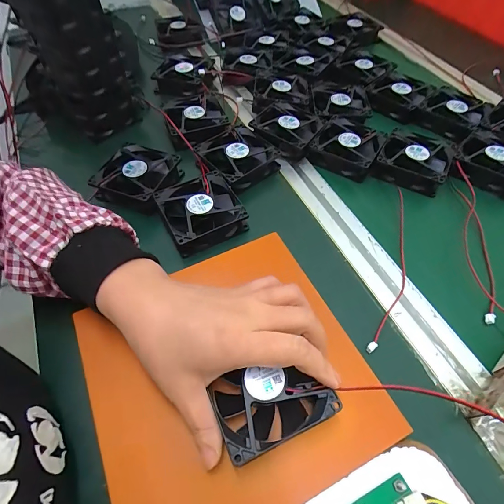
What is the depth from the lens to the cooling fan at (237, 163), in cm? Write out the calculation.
Edge pixels: (210, 169), (261, 138)
Real size parallel to the image plane ≈ 7.5 cm
Apparent size = sqrt((261 - 210)^2 + (169 - 138)^2) = 60 px
Focal length ≈ 320 px
Distance = focal length * real size / apparent size = 320 * 7.5 / 60 = 40.0 cm
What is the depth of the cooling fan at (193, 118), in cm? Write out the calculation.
Edge pixels: (170, 119), (220, 103)
Real size parallel to the image plane ≈ 7.0 cm
Apparent size = sqrt((220 - 170)^2 + (119 - 103)^2) = 52 px
Distance = focal length * real size / apparent size = 320 * 7.0 / 52 = 43.1 cm
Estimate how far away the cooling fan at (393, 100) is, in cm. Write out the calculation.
Edge pixels: (370, 84), (422, 108)
Real size parallel to the image plane ≈ 8.6 cm
Apparent size = sqrt((422 - 370)^2 + (108 - 84)^2) = 57 px
Distance = focal length * real size / apparent size = 320 * 8.6 / 57 = 48.3 cm
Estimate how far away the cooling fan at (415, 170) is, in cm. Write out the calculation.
Edge pixels: (379, 150), (448, 173)
Real size parallel to the image plane ≈ 9.0 cm
Apparent size = sqrt((448 - 379)^2 + (173 - 150)^2) = 73 px
Distance = focal length * real size / apparent size = 320 * 9.0 / 73 = 39.5 cm
